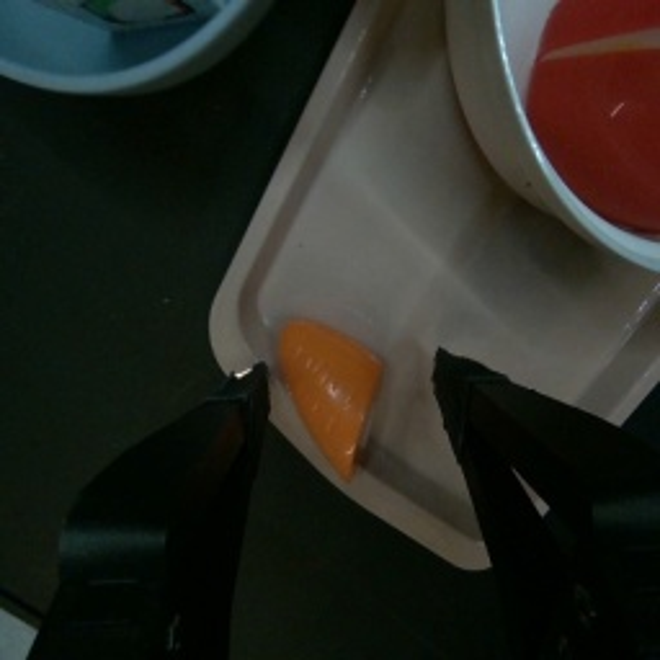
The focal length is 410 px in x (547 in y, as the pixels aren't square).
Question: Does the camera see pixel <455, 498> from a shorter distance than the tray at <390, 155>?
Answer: No

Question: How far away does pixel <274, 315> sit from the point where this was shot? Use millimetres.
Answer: 165mm

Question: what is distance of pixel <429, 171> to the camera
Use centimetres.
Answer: 15cm

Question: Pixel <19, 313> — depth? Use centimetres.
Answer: 17cm

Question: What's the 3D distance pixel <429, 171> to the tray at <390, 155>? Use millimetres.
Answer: 15mm

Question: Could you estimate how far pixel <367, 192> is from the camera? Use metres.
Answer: 0.15m

